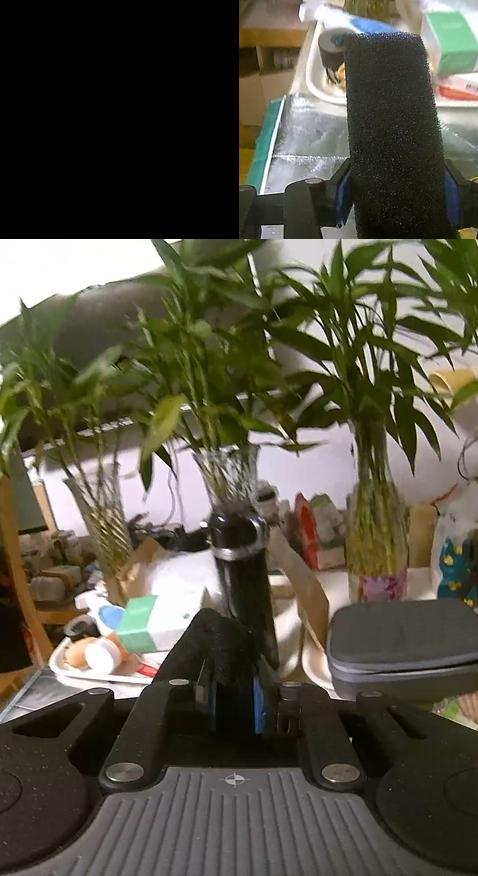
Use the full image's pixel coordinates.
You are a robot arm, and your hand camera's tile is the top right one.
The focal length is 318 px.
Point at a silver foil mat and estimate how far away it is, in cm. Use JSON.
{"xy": [317, 146], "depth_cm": 35.3}
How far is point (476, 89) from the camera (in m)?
0.434
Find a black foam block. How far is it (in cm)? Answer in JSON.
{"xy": [390, 125], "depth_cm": 12.8}
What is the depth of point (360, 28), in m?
0.468
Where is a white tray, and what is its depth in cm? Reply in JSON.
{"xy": [317, 82], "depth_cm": 41.4}
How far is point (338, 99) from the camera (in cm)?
39.4
